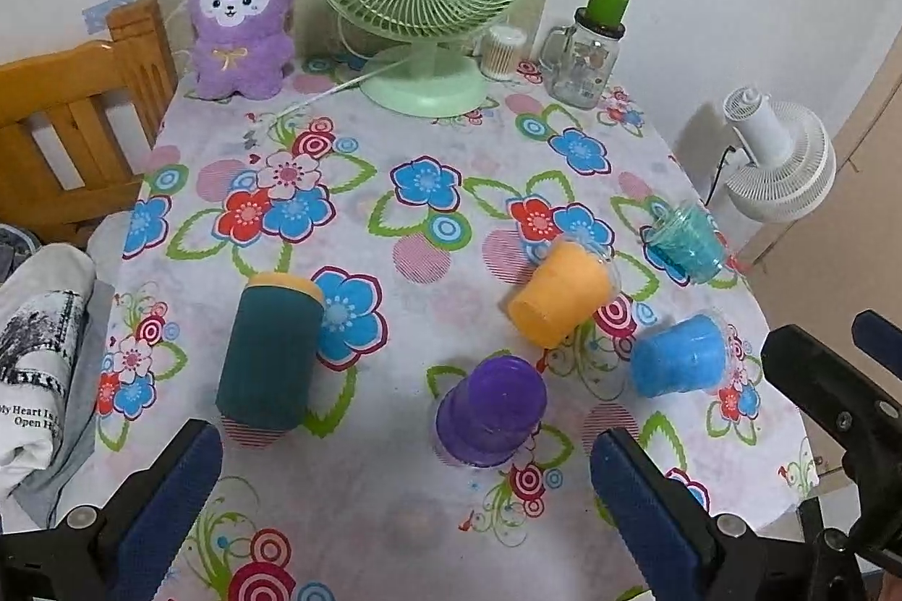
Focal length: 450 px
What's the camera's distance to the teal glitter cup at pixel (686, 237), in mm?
398 millimetres or so.
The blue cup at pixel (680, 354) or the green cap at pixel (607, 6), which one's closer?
The nearer one is the blue cup.
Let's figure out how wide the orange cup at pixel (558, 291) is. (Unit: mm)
I'd say 63 millimetres.
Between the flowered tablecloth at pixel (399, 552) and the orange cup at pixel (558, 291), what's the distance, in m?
Roughly 0.236 metres in a straight line.
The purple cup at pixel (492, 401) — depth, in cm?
About 26.7 centimetres from the camera.
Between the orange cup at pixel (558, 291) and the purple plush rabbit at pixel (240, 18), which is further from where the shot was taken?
The farther one is the purple plush rabbit.
